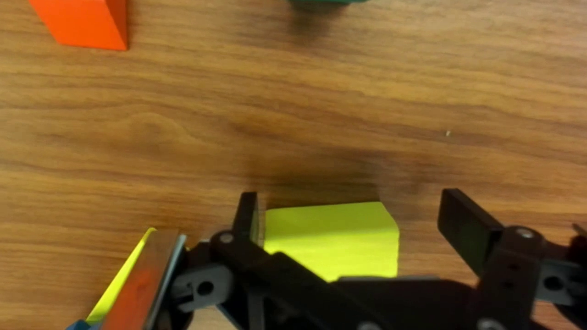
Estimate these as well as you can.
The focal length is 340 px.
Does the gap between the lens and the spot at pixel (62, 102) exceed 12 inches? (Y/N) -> N
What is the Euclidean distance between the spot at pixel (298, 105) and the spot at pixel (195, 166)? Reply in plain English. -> Around 2.3 inches.
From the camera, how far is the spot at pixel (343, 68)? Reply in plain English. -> Close to 5.9 inches.
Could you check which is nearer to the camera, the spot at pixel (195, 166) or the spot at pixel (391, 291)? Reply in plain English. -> The spot at pixel (391, 291) is nearer the lens.
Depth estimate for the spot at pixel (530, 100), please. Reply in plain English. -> The depth is 6.2 inches.
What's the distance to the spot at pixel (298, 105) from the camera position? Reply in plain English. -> I'd estimate 6.1 inches.
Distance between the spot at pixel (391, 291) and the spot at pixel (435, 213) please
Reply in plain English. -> Looks like 3.8 inches.
